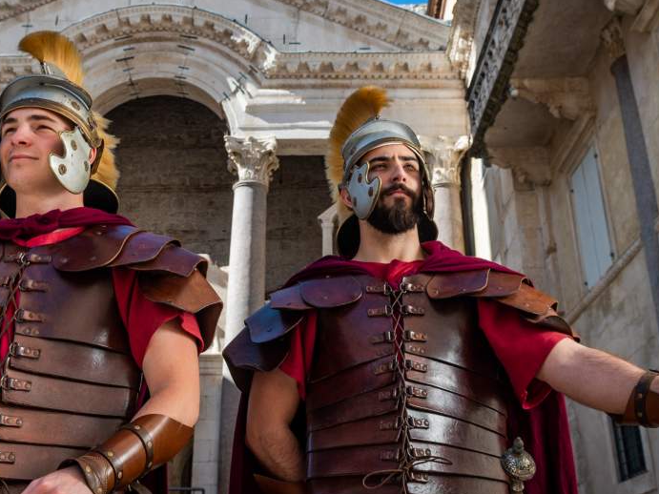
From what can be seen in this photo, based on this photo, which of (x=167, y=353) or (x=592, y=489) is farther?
(x=592, y=489)

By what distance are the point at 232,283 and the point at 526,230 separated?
577cm

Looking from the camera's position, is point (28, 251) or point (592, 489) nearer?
point (28, 251)

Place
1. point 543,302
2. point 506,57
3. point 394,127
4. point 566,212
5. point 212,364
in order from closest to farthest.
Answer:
point 543,302, point 394,127, point 506,57, point 566,212, point 212,364

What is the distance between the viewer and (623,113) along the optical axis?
8.65 meters

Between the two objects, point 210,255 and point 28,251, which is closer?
point 28,251

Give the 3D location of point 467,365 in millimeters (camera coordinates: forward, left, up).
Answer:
(3149, -518, -443)

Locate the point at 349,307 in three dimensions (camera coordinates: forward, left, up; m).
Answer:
(3.29, -0.08, -0.24)

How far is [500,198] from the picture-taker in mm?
13097

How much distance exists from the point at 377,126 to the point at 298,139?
12.6 metres

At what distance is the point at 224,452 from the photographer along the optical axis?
14480 mm

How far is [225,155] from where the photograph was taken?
21.5 m

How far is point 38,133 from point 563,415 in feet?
7.88

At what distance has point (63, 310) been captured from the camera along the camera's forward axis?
277 cm

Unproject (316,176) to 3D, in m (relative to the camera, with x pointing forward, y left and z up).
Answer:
(21.38, 0.35, 1.83)

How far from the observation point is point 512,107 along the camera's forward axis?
10191mm

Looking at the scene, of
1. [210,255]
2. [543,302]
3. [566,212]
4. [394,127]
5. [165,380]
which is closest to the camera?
[165,380]

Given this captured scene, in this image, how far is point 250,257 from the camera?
595 inches

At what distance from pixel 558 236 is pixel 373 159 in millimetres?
7805

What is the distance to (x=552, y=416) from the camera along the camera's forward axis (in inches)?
136

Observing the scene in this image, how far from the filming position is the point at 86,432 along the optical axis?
8.59 feet

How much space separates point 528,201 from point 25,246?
30.8 feet

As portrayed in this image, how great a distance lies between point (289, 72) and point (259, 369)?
45.5ft
